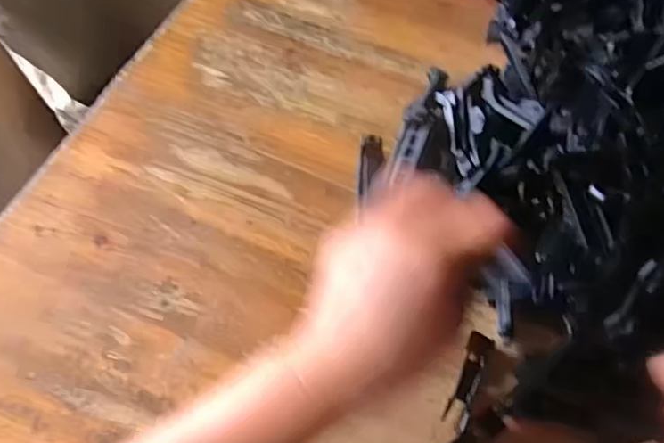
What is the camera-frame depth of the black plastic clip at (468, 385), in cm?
32.2
